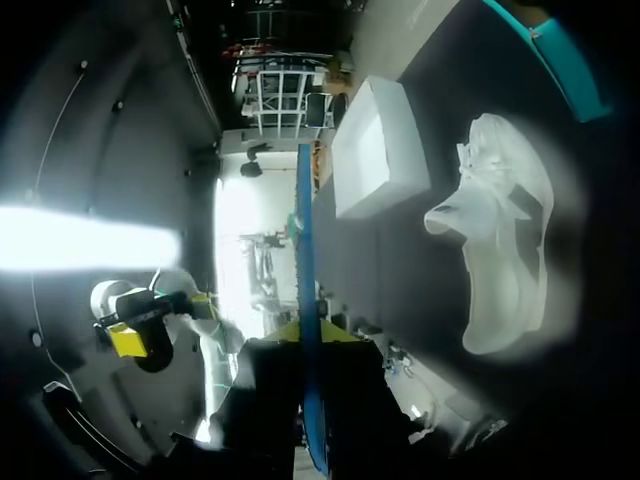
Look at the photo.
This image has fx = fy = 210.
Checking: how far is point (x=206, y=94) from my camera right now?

10.1 feet

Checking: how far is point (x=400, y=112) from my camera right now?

1.2 feet

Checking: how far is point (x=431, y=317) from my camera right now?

1.2 feet

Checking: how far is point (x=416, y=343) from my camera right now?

1.4 feet

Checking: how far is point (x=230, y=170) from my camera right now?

15.2 feet

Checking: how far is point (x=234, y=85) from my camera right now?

12.5 feet

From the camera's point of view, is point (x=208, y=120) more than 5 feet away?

yes

